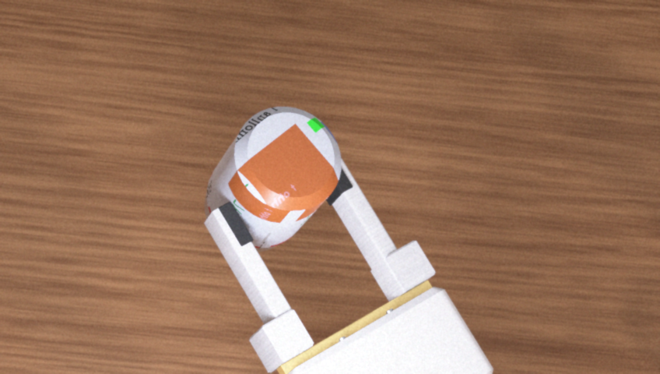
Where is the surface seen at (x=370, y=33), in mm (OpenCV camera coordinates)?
(32, -123, 1155)

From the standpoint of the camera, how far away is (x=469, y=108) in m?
1.140

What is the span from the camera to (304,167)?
0.811 m

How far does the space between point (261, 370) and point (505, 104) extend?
29.4cm

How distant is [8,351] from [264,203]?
0.299 metres

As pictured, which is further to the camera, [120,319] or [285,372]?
[120,319]

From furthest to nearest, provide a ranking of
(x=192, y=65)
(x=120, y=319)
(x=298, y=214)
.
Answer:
(x=192, y=65), (x=120, y=319), (x=298, y=214)

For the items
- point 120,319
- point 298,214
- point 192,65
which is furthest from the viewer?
point 192,65

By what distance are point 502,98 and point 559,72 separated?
2.19 inches

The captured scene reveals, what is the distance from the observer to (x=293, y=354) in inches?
31.84

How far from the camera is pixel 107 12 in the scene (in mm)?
1130

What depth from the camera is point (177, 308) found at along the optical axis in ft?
3.414

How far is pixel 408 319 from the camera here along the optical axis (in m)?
0.832

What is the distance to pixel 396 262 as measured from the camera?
846 millimetres

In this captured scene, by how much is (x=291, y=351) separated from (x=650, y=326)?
382mm

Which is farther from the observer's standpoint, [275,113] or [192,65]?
[192,65]

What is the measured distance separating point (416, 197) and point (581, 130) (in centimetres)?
15.0

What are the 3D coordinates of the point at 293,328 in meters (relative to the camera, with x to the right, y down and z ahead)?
(-0.021, 0.079, 0.814)

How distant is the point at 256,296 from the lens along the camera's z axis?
0.827 metres

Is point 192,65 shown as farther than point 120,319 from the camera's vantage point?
Yes

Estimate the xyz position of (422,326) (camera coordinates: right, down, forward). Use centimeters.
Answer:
(5.3, 8.0, 83.3)

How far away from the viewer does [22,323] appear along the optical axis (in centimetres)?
102.0

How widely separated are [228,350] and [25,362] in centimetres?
14.2
